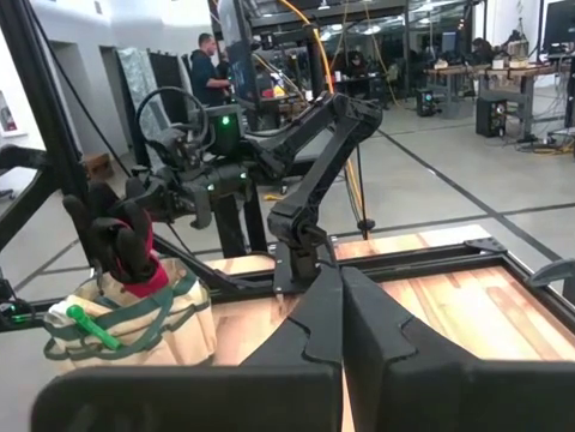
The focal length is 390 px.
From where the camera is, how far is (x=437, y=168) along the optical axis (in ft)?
13.291

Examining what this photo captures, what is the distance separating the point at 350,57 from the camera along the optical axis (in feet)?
20.587

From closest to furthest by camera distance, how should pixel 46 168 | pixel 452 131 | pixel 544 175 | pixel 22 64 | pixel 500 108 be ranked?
pixel 22 64, pixel 46 168, pixel 544 175, pixel 500 108, pixel 452 131

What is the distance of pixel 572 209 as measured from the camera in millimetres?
2725

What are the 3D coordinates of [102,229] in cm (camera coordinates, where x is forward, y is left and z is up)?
(50.7, 23.8, -1.8)

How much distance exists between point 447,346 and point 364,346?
0.018 meters

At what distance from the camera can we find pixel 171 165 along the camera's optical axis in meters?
0.541

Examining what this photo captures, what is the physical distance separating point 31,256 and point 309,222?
3461 mm

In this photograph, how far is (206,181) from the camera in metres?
0.547

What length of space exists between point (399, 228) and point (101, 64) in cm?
470.0

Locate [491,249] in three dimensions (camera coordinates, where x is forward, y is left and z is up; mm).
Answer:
(721, -389, -63)

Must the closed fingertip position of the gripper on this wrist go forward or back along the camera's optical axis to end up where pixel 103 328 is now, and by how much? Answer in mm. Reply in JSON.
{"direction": "forward", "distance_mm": 367}

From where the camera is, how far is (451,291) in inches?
25.60

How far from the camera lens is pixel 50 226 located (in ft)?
13.220

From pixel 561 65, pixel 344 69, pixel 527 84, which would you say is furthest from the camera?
pixel 344 69

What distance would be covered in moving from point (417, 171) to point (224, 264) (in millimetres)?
3592

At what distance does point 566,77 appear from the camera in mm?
4275

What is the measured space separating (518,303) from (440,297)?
0.383ft

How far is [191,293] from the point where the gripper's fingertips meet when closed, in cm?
45.5

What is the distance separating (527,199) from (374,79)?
13.209ft

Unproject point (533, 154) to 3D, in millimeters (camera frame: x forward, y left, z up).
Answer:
(4032, -2637, 660)

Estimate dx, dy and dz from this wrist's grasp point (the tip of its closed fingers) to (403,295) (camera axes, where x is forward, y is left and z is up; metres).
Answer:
(0.552, -0.185, -0.118)

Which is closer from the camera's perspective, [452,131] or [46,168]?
[46,168]

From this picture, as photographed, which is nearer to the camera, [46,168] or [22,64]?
[22,64]

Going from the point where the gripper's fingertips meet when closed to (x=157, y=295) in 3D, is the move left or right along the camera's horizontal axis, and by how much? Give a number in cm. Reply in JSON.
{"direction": "left", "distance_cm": 18.1}

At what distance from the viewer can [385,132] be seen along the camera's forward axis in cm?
589.3

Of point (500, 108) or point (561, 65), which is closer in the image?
point (561, 65)
